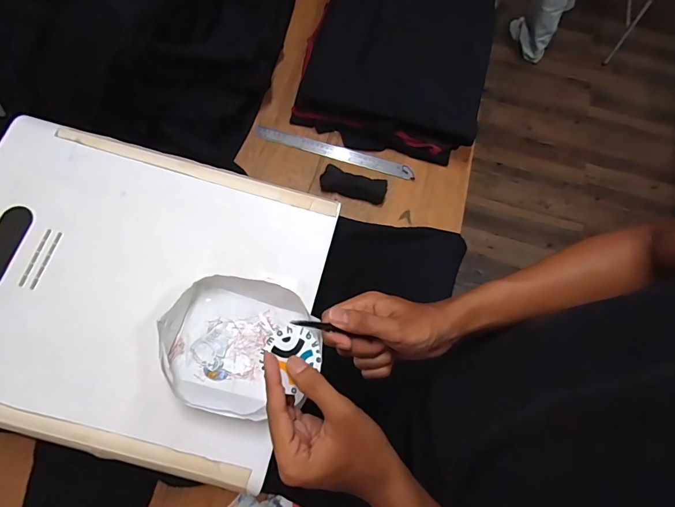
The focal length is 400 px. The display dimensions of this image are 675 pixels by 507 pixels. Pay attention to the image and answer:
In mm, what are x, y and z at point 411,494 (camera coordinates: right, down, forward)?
(59, 193, 322)

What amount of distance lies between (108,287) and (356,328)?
0.37 metres

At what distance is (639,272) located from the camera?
0.39 meters

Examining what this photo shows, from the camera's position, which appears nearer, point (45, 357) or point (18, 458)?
point (45, 357)

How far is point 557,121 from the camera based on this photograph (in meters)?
1.83

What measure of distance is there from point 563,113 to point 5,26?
1998mm

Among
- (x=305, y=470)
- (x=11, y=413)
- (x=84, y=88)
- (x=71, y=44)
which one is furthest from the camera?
(x=84, y=88)

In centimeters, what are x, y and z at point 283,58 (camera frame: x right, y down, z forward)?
(-11.4, -41.1, 84.9)

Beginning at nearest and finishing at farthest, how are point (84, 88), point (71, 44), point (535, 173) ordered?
point (71, 44), point (84, 88), point (535, 173)

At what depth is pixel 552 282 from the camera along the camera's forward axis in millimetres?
411

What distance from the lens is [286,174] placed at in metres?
0.79

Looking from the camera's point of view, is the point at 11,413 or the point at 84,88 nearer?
the point at 11,413

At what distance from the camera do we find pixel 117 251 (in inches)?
21.78

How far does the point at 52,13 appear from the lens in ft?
1.74

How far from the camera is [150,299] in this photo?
539 mm

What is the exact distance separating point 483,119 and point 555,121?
0.36m

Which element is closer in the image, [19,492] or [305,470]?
[305,470]

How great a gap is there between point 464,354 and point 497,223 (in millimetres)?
1333

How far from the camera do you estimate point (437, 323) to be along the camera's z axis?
1.279 ft

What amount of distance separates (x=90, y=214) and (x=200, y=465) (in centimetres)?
36.6

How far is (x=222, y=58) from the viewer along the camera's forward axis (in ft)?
2.28

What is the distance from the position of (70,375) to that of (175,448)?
0.16 metres

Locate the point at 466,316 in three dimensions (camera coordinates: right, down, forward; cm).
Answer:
(12.9, 6.3, 40.2)
